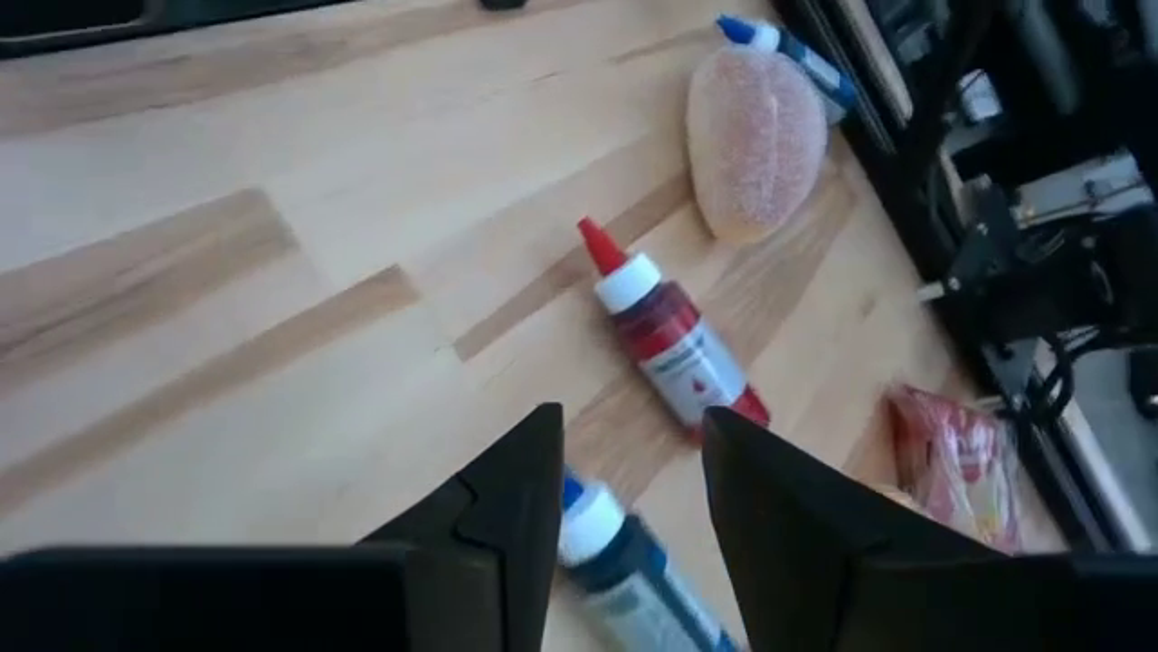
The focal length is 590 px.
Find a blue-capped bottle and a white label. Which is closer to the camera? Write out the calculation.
Blue-capped bottle: at (648, 609), depth ≈ 20.0 cm
White label: at (693, 372), depth ≈ 24.7 cm
Compare the depths: 20.0 < 24.7
Closer to the camera: blue-capped bottle
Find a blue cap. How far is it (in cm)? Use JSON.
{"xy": [737, 28], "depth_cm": 36.0}
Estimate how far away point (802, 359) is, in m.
0.345
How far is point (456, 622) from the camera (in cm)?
4.6
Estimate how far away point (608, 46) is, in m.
0.316
